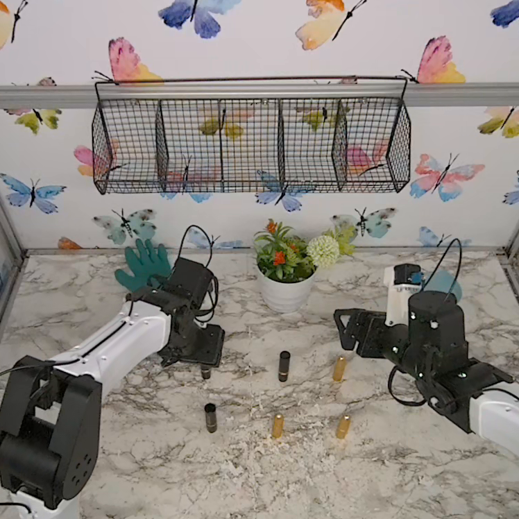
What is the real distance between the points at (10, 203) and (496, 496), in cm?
112.5
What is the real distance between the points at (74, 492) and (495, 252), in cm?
109.4
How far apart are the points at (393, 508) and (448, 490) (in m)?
0.10
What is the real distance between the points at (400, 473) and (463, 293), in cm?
44.8
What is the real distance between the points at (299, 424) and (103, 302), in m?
0.50
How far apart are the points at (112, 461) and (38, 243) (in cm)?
59.5
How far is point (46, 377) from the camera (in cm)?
53.8
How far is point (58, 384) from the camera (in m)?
0.54
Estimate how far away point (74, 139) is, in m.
0.90
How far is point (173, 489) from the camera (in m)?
0.88
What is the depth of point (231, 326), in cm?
110.5
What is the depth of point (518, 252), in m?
1.24
